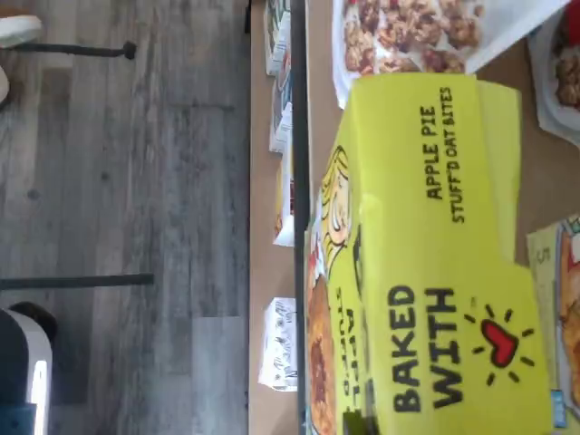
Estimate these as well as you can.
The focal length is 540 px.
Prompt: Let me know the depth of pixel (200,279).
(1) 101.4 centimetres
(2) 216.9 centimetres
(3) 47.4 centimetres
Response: 1

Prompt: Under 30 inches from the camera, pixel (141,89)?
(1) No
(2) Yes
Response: 1

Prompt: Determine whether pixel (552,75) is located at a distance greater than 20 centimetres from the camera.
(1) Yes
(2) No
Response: 1

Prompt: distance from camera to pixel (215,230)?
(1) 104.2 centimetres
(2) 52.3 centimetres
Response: 1

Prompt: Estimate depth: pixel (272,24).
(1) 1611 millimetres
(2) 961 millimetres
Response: 2

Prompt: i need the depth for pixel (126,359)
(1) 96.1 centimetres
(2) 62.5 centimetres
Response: 1

